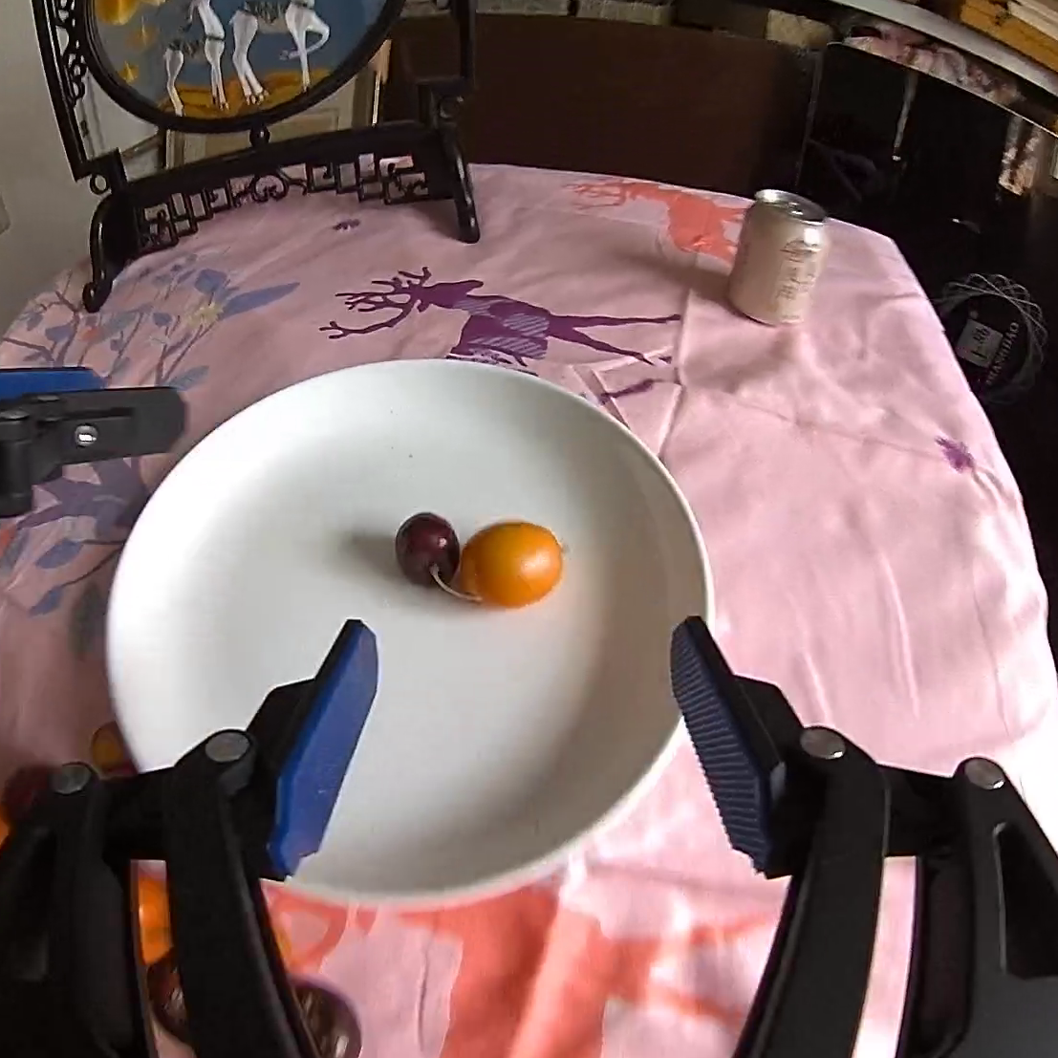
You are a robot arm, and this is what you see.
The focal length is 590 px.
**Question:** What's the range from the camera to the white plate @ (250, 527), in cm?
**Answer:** 26.5 centimeters.

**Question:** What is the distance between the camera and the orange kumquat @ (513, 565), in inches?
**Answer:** 8.9 inches.

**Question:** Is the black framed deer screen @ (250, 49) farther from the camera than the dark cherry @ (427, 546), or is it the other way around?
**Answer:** The black framed deer screen.

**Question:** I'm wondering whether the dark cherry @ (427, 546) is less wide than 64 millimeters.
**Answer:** Yep.

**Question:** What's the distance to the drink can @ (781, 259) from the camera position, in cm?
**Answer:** 35.8 centimeters.

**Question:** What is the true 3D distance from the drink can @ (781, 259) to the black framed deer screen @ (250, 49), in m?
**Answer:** 0.467 meters.

